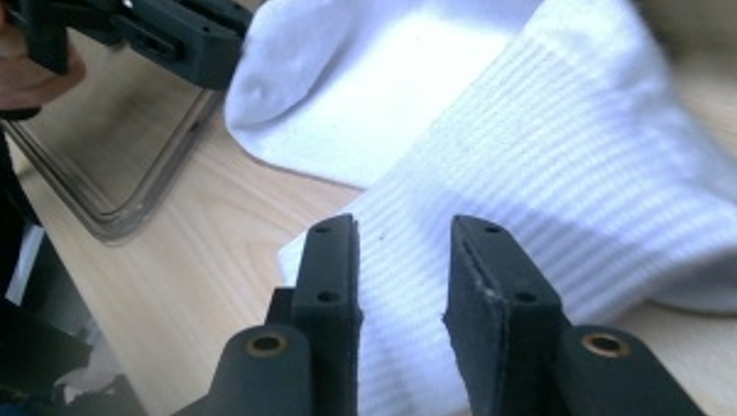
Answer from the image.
Estimate depth: the spot at pixel (679, 404). Use a full sentence.

The spot at pixel (679, 404) is at a depth of 5.6 centimeters.

Estimate depth: the spot at pixel (268, 187). Use a full sentence.

The spot at pixel (268, 187) is at a depth of 20.1 centimeters.

Estimate depth: the spot at pixel (165, 267). Use a full sentence.

The spot at pixel (165, 267) is at a depth of 21.5 centimeters.

Estimate depth: the spot at pixel (45, 11). Use a full sentence.

The spot at pixel (45, 11) is at a depth of 16.6 centimeters.

